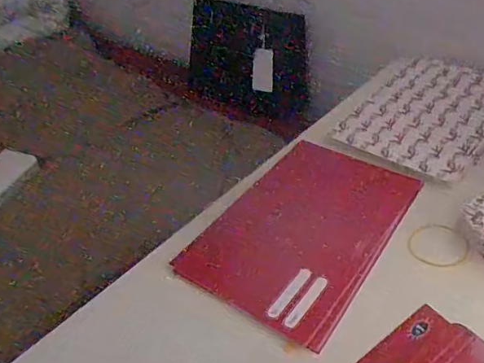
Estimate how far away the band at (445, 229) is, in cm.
48.6
